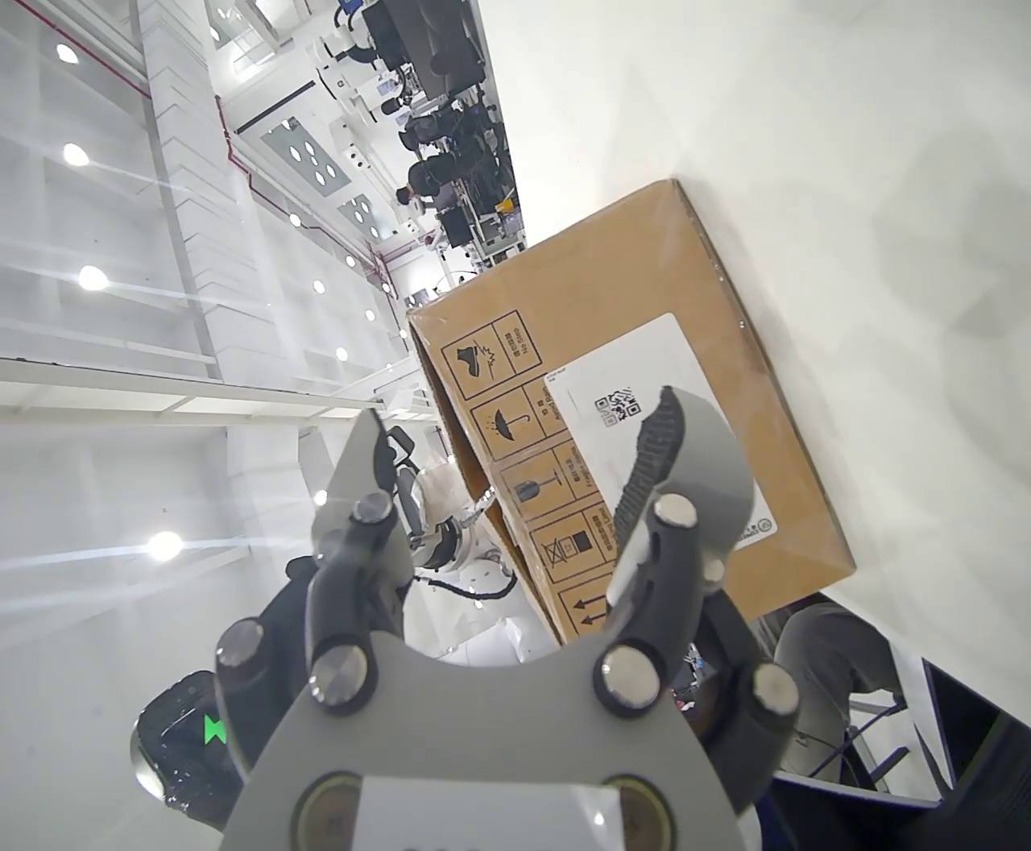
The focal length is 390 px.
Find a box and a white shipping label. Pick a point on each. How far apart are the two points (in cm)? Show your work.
Box: pixel (517, 353), depth: about 20.7 cm
White shipping label: pixel (602, 394), depth: about 20.0 cm
Gap in the image plane: about 5.0 cm
Depth gap = 20.7 - 20.0 = 0.7 cm
Total distance = sqrt(gap in the image plane^2 + depth gap^2) = sqrt(5.0^2 + 0.7^2) = 5.0 cm
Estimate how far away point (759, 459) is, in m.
0.189
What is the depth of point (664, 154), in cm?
18.6
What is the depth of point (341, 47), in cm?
321.8
